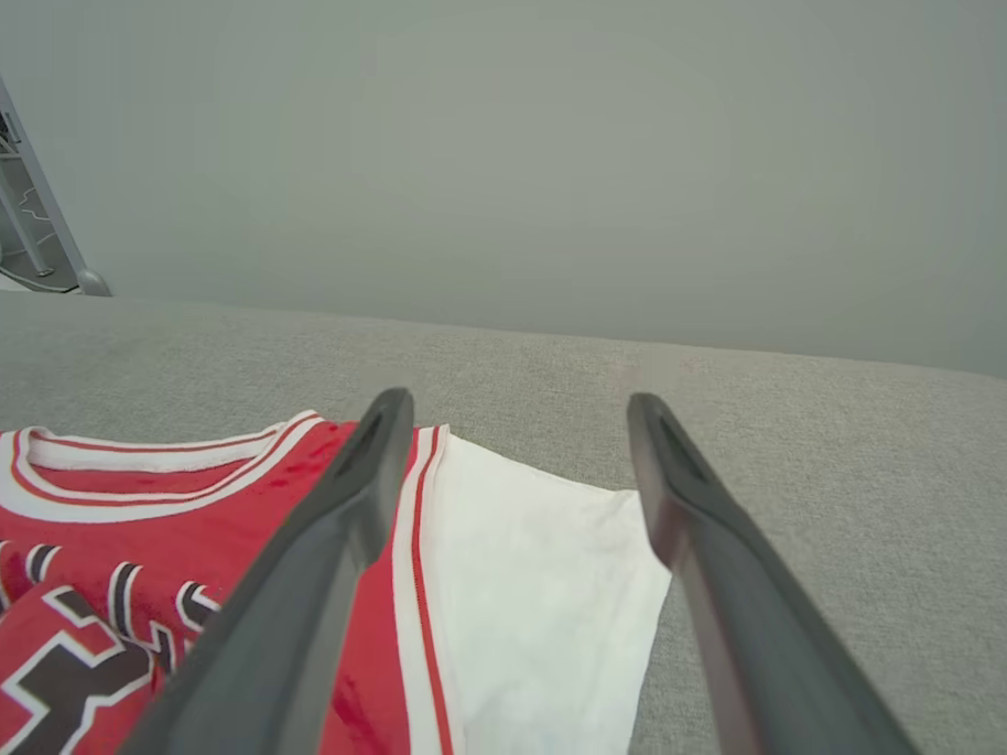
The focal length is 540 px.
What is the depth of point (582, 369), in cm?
34.7
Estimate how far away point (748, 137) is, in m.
0.440
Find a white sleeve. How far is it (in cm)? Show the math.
Position in the image: (542, 571)
Opposite edges: (426, 594), (664, 594)
Span in the image = 664 - 426 = 238 px
Physical span ≈ 9.3 cm
Distance = focal length × physical span / span in the image = 540 × 9.3 / 238 = 21.1 cm
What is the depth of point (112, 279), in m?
0.702
